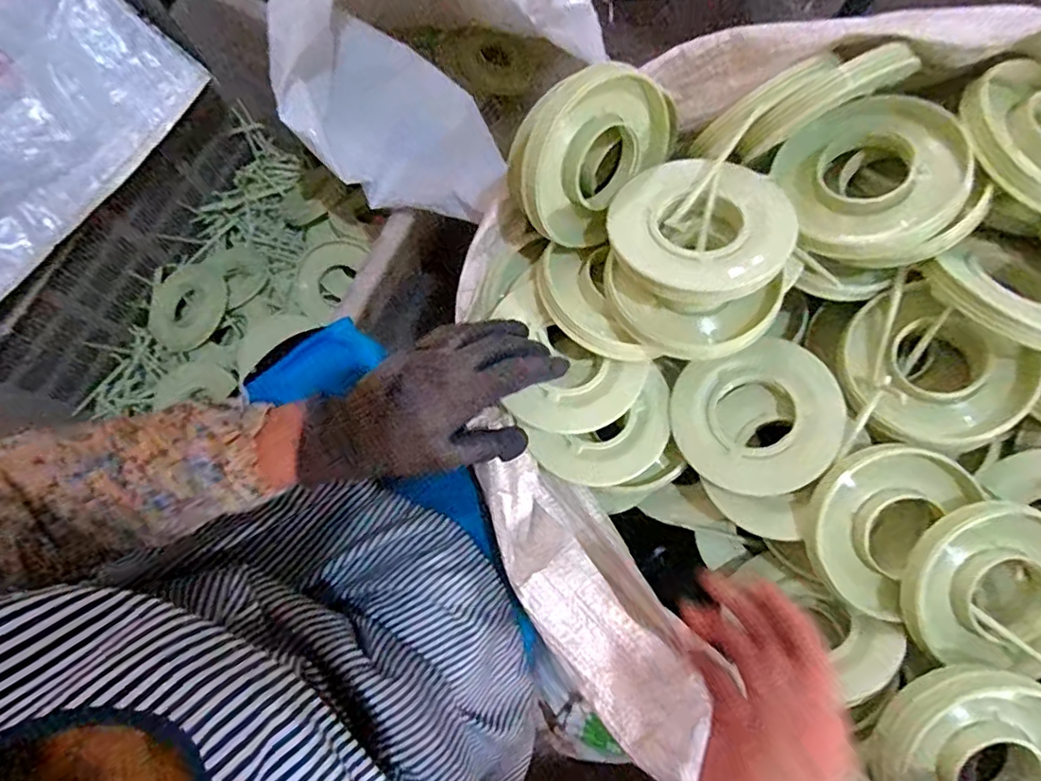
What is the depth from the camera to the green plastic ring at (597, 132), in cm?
42.6
